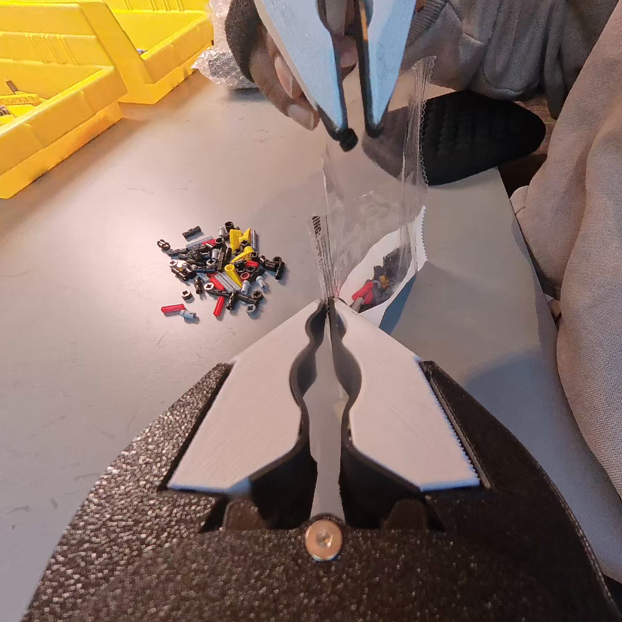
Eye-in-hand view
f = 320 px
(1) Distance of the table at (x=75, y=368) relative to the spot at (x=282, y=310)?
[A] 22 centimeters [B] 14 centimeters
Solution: [B] 14 centimeters
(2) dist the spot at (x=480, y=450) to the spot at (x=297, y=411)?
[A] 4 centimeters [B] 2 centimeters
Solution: [A] 4 centimeters
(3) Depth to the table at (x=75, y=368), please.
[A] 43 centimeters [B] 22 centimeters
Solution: [B] 22 centimeters
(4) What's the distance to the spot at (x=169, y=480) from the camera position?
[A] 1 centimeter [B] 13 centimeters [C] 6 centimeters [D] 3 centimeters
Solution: [C] 6 centimeters
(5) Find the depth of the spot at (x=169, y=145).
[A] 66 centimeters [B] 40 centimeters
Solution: [B] 40 centimeters
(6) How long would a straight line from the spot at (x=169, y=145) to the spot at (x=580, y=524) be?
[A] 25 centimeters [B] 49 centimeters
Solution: [B] 49 centimeters
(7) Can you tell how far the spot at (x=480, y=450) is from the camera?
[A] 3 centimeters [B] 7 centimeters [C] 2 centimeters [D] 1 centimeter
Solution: [B] 7 centimeters
